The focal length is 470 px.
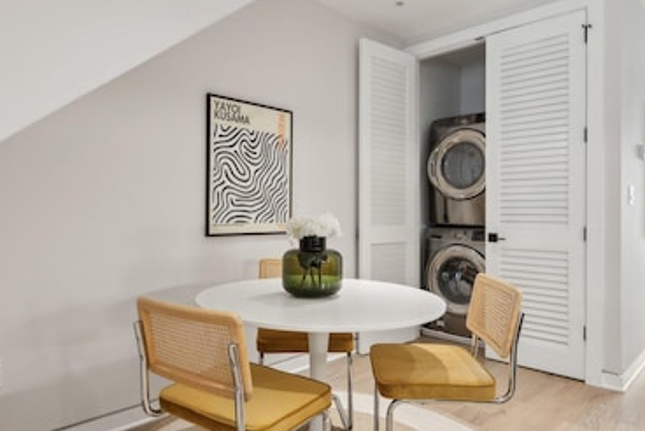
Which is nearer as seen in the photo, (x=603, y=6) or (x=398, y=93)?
(x=603, y=6)

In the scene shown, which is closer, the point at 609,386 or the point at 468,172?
the point at 609,386

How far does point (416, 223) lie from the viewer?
3635mm

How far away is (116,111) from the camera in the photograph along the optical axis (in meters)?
2.11

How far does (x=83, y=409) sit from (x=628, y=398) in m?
2.80

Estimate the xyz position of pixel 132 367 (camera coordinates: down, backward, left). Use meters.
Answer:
(0.72, -2.19, 0.91)

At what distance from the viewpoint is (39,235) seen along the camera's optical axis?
1.88 meters

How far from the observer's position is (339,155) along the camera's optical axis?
323cm

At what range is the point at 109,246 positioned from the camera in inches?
82.7

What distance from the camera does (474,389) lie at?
155 centimetres

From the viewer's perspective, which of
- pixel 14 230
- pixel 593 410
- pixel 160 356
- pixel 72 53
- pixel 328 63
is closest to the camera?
pixel 72 53

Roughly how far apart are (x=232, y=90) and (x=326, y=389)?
1.72m

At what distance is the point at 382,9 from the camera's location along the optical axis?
323 cm

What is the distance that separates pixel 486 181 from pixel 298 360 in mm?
1746

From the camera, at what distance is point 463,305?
3.57 metres

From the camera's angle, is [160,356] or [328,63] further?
[328,63]

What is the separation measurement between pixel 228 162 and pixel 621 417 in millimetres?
2365

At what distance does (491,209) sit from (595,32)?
1190mm

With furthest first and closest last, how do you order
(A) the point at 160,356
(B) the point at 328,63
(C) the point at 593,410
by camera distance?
1. (B) the point at 328,63
2. (C) the point at 593,410
3. (A) the point at 160,356

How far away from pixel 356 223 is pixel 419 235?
2.25ft

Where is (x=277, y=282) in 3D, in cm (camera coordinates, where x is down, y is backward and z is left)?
(30, -212, 21)

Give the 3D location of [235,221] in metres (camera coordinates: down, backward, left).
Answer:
(0.03, -2.58, 0.48)

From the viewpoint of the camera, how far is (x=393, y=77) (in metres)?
3.51
